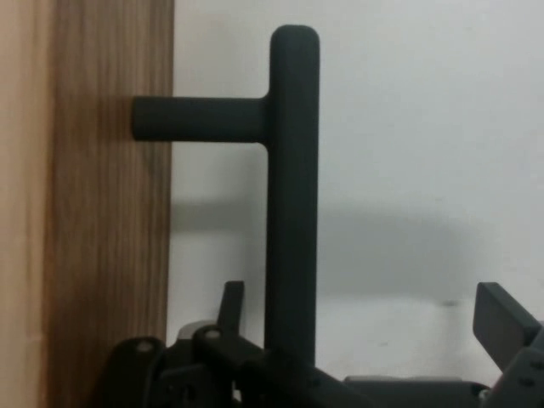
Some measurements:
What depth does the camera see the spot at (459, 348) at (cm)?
22.0
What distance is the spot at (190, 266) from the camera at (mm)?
224
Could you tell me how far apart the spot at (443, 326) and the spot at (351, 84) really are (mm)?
111
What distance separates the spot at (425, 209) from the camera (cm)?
22.1
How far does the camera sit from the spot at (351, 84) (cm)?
22.3
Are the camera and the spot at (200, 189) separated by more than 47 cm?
no
